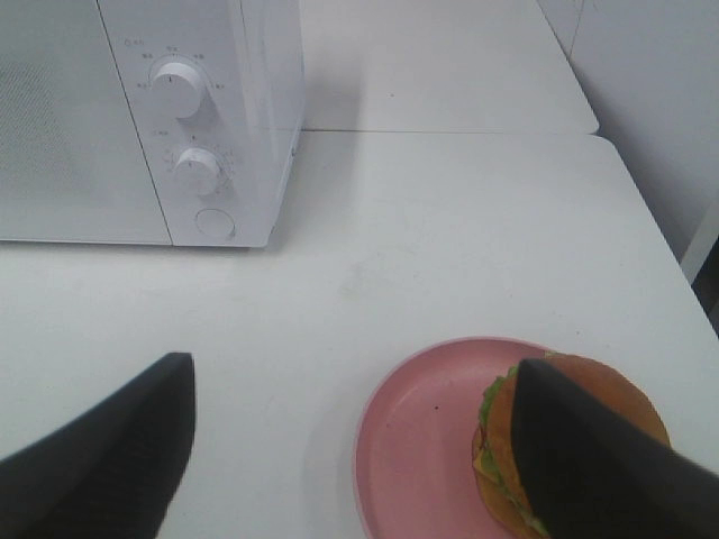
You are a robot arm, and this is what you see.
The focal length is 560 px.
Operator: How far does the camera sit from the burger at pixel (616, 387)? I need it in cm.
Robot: about 32 centimeters
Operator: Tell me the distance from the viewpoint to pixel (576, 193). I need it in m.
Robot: about 0.63 meters
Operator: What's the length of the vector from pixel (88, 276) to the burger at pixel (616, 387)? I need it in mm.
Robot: about 465 millimeters
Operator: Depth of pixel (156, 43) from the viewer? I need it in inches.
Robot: about 16 inches
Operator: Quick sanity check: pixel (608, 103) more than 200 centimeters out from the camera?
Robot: no
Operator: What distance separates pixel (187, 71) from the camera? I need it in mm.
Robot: about 419 millimeters
